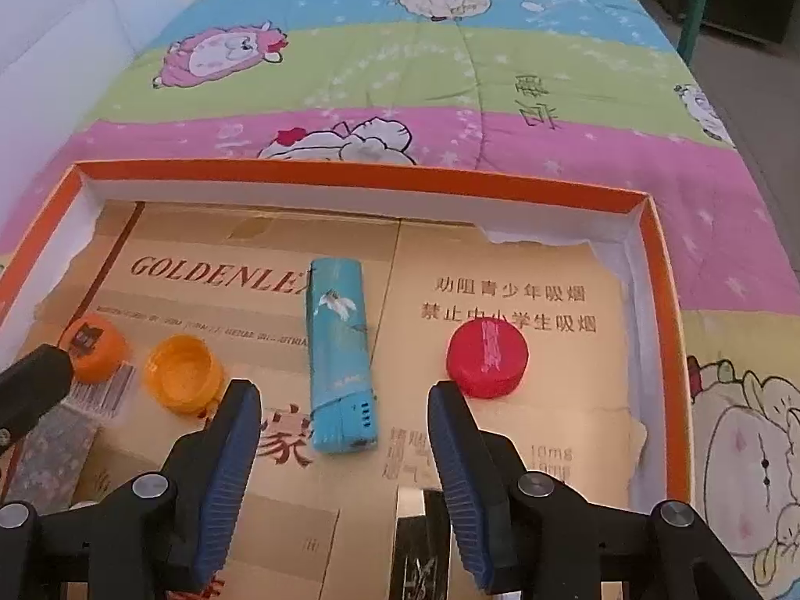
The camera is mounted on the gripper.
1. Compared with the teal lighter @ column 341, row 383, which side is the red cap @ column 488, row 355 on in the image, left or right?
Right
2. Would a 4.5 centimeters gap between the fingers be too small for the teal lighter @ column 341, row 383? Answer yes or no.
No
